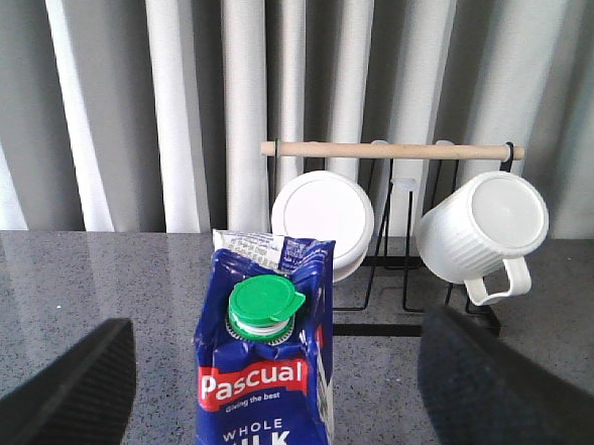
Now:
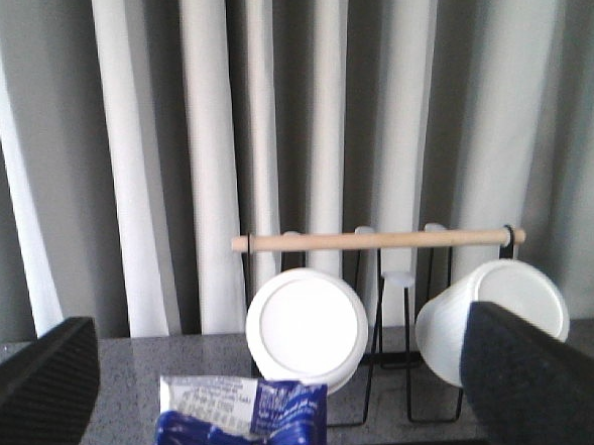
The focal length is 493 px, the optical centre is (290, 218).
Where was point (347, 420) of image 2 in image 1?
[350, 306]
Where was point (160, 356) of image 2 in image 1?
[193, 249]
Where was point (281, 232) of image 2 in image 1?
[305, 141]
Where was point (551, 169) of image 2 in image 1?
[564, 95]
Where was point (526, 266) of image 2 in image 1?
[519, 179]
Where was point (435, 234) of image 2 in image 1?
[443, 148]
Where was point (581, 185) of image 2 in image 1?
[590, 112]
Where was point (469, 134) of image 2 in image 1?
[487, 57]
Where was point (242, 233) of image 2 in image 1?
[270, 140]
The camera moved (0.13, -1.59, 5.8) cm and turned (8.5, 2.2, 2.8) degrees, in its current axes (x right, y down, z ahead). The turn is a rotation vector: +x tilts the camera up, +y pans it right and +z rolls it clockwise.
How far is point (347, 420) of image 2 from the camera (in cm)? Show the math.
Same point in image 1: (350, 306)
Lens distortion: small
With the camera's turn undone = (350, 306) rotated by (-8.5, -2.2, -2.8) degrees = (339, 381)
Shift in y = 381 - 420 = -39 px
Pixels from centre = 381 - 218 = 163 px
Depth = (focal length × move down - pixels from centre × move ahead) / shift = (493 × (-1.59) - 163 × 5.8) / (-39) = (-783.87 - 945.4) / (-39) = -1729.27 / (-39) = 44.3 cm
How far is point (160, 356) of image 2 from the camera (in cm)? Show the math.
Same point in image 1: (193, 249)
Lens distortion: small
With the camera's turn undone = (193, 249) rotated by (-8.5, -2.2, -2.8) degrees = (174, 330)
Shift in y = 330 - 356 = -26 px
Pixels from centre = 330 - 218 = 112 px
Depth = (focal length × move down - pixels from centre × move ahead) / shift = (493 × (-1.59) - 112 × 5.8) / (-26) = (-783.87 - 649.6) / (-26) = -1433.47 / (-26) = 55.1 cm
